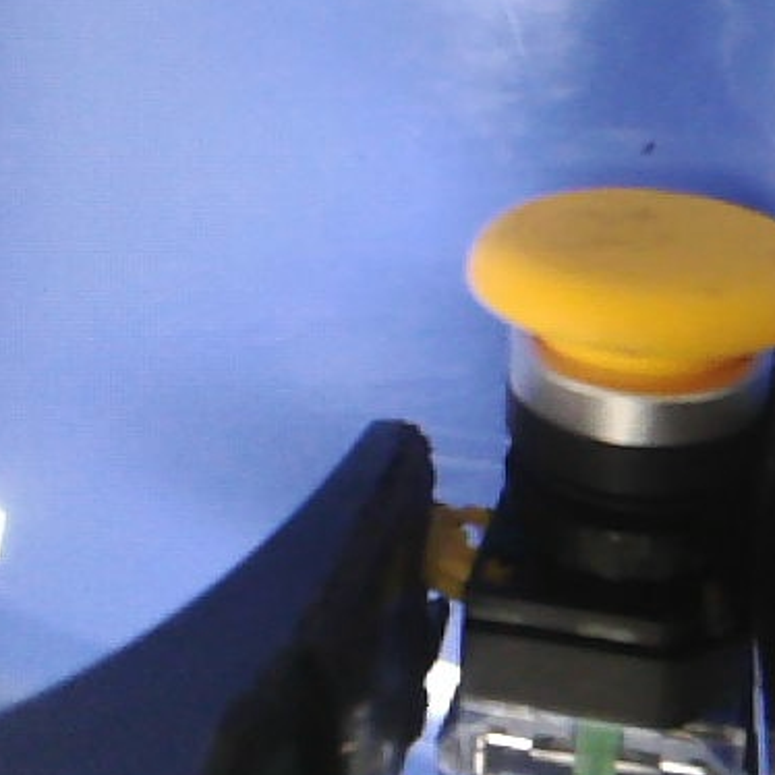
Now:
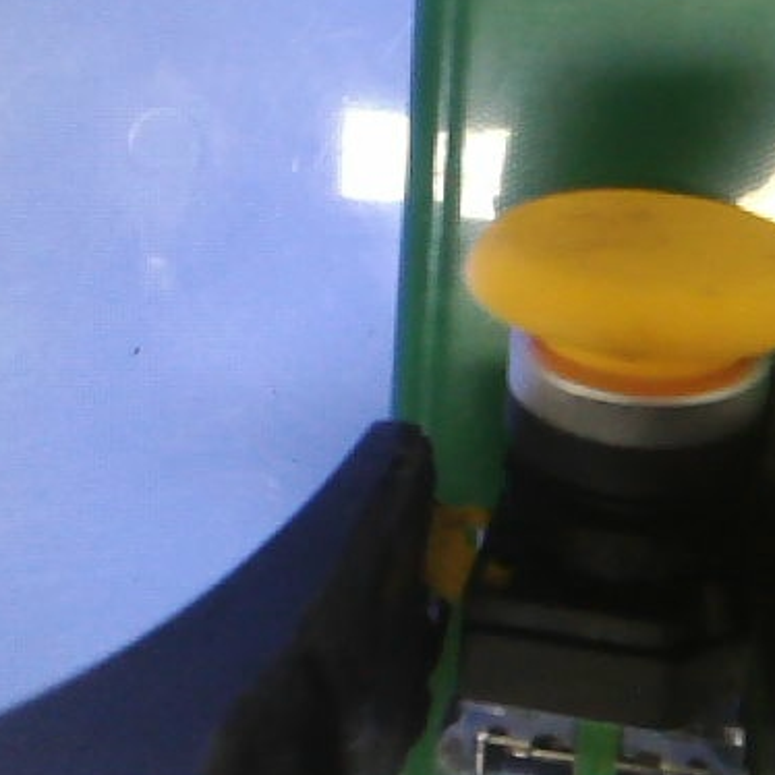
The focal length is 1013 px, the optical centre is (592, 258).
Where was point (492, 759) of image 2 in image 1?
moved
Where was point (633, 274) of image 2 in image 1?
moved
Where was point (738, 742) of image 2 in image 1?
moved
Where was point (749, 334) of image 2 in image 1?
moved
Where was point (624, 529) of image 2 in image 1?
moved
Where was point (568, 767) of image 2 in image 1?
moved
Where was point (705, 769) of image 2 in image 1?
moved
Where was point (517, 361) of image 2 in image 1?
moved
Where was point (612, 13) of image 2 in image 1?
out of view
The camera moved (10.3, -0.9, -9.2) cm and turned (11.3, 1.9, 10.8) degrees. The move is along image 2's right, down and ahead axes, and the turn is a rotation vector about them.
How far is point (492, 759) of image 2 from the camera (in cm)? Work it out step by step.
In image 1: it moved, so can't triangulate
Estimated depth: about 11.7 cm
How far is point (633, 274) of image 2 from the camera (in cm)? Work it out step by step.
In image 1: it moved, so can't triangulate
Estimated depth: about 11.2 cm
